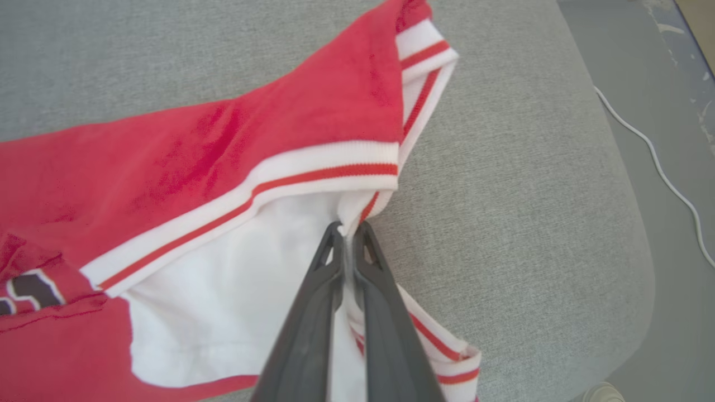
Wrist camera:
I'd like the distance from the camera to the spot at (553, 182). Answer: 17.6cm from the camera.
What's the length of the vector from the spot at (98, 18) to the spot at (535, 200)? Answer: approx 30.2cm
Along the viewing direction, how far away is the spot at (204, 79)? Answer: Its depth is about 16.1cm.
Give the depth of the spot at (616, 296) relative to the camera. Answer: It's 17.5cm away.
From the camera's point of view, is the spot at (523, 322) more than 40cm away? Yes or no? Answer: No.
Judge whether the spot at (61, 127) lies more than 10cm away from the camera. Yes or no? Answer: Yes.
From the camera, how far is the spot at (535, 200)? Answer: That's 17.3cm.
